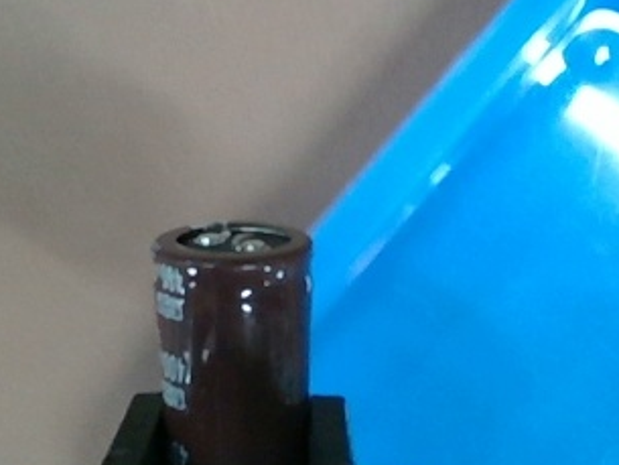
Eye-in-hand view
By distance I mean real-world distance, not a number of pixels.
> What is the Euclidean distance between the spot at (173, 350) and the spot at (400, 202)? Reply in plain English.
My estimate is 9 centimeters.
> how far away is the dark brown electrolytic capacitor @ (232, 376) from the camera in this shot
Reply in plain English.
It's 14 centimeters away.
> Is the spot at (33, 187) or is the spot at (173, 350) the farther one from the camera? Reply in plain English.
The spot at (33, 187) is further.
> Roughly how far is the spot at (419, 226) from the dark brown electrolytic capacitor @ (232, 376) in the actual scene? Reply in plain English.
Roughly 12 centimeters.
